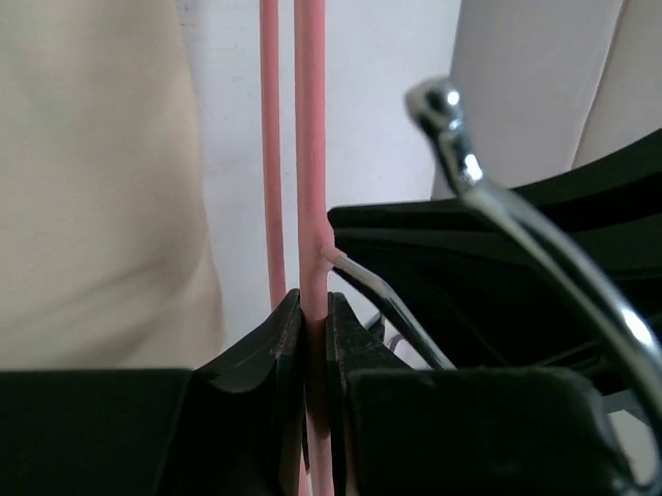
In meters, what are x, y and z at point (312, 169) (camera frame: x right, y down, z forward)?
(-0.006, -0.024, 0.115)

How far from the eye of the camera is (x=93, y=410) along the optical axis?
32 mm

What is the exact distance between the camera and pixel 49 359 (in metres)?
0.133

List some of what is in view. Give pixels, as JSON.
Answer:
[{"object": "chrome wire hook", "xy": [486, 197]}, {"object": "thin pink rod-like hanger", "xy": [311, 155]}]

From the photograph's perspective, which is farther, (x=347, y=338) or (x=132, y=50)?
(x=132, y=50)

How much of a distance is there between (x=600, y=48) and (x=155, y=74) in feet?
1.630

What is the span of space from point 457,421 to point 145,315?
15.6 cm

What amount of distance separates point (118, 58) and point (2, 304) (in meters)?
0.083

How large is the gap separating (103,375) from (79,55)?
0.389 feet

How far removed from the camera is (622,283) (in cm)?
10.9

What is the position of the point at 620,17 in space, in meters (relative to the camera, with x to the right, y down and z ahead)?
(0.309, -0.256, 0.434)

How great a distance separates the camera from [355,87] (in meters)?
0.288

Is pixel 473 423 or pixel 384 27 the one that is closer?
pixel 473 423

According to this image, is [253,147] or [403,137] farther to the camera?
[403,137]

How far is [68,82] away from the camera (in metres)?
0.115

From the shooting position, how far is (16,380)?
0.110 ft

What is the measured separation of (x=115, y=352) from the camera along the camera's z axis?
153mm

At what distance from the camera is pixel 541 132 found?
0.496 metres
